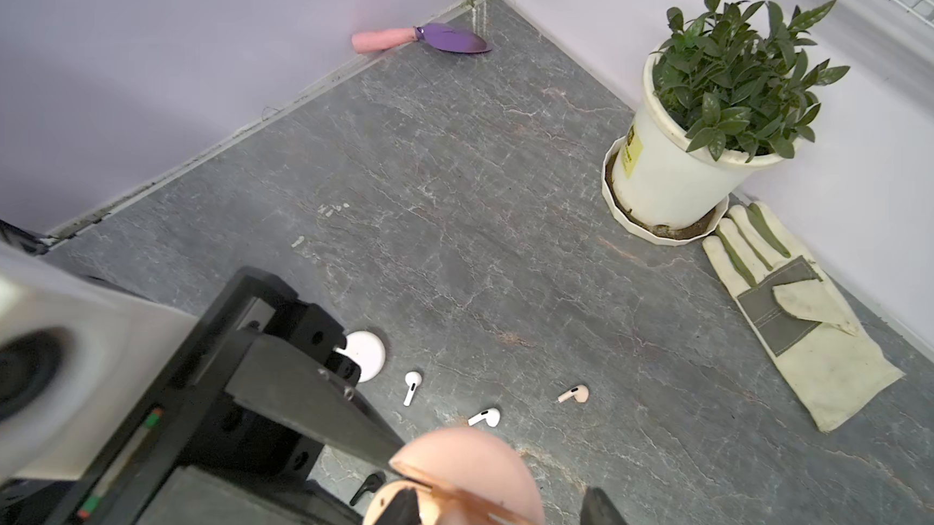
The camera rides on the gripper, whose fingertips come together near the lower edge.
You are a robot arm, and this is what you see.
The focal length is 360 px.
- How much approach distance remains between the fingertips and the white earbud located at (413, 378)?
Options: 0.033m | 0.125m | 0.246m | 0.064m
- 0.246m
- How far do I need to slide sideways to line up with the yellow label located at (632, 151)?
Options: 0.157m to the left | 0.157m to the right
- 0.157m to the right
- What lateral correction lines the TCP up with the white earbud located at (413, 378)?
Options: 0.087m to the left | 0.087m to the right
- 0.087m to the left
- What vertical jog, in the tool frame, puts the fingertips in line with the yellow label located at (632, 151)?
Options: 0.044m down | 0.044m up
- 0.044m up
- How far does the TCP still need to travel forward to reach the level of the yellow label located at (632, 151)?
Options: 0.672m | 0.384m | 2.065m | 1.178m
- 0.384m
